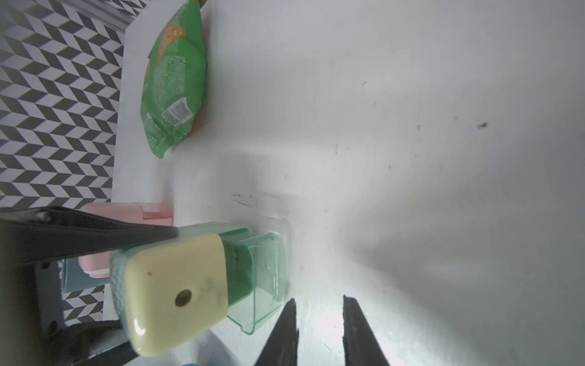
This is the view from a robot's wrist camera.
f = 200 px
The green snack bag at pixel column 174, row 79 sideways from the fingers: how far in cm? Use signs: + is right. -> -13.7
tell me up or down in the wrist image to point at the green snack bag at pixel column 174, row 79 -> up
Along the gripper's forward direction, how far do the fingertips have left to the green snack bag at pixel column 174, row 79 in cm? -> 16.7
